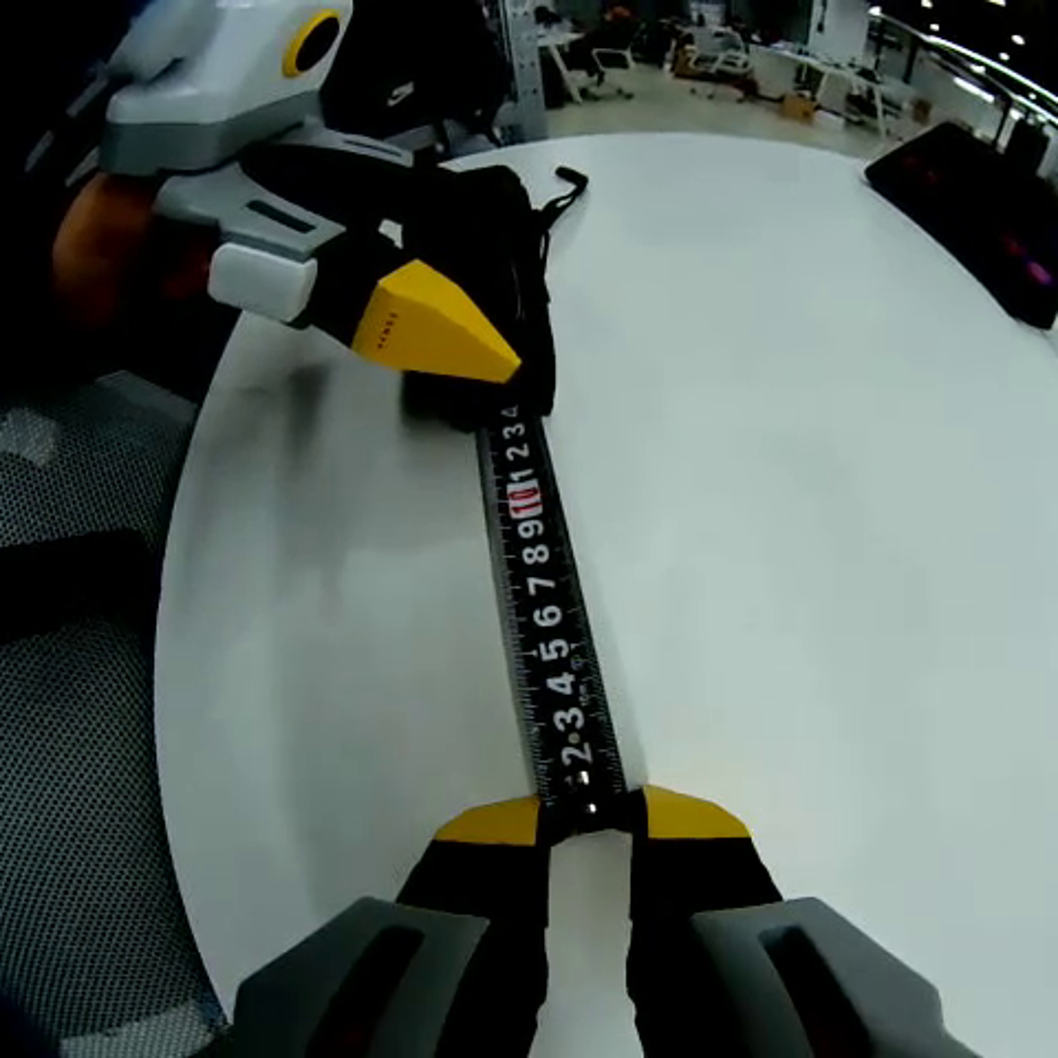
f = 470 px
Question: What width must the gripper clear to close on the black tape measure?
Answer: Approximately 2.2 cm.

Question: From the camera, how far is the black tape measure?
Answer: Approximately 11.7 cm.

